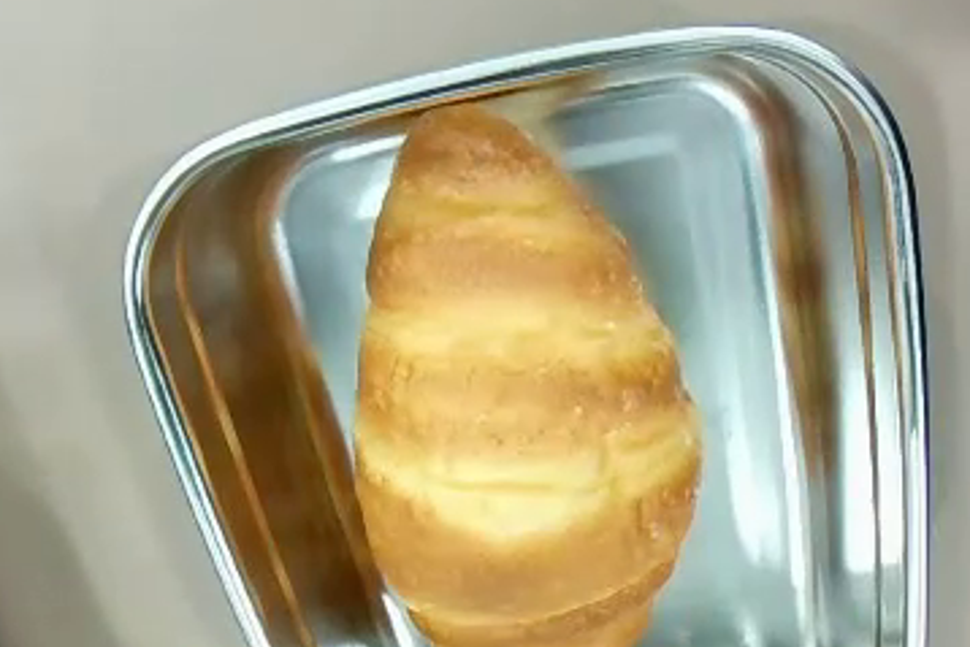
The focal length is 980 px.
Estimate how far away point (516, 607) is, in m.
0.181
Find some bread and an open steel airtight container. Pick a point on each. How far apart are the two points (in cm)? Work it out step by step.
Bread: at (526, 439), depth: about 16.9 cm
Open steel airtight container: at (789, 282), depth: about 19.7 cm
Offset across the image: about 6.3 cm
Depth offset = 19.7 - 16.9 = 2.8 cm
Total distance = sqrt(offset across the image^2 + depth offset^2) = sqrt(6.3^2 + 2.8^2) = 6.9 cm
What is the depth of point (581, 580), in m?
0.181
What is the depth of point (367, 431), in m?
0.178
